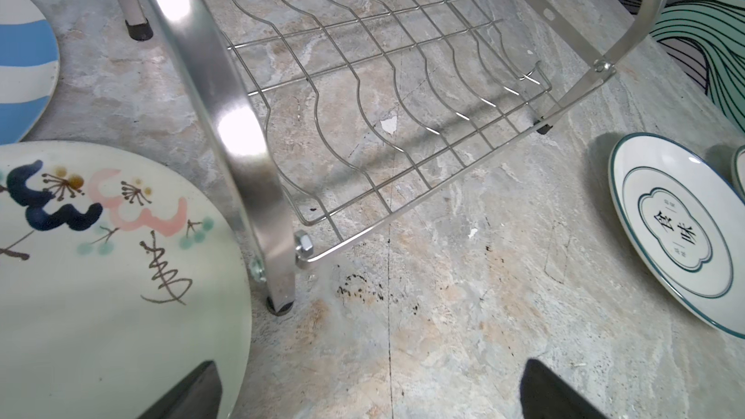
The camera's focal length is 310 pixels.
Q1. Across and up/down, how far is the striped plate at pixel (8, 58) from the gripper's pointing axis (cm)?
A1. 23.4 cm left; 7.1 cm up

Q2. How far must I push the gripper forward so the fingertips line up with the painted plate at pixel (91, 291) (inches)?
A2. 2.5 in

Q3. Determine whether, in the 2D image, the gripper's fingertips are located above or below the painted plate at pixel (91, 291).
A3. below

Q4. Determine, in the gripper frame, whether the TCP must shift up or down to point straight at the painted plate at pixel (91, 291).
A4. down

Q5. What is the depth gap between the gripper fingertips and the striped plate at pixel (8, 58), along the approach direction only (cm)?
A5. 16.1 cm

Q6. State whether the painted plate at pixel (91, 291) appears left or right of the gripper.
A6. left

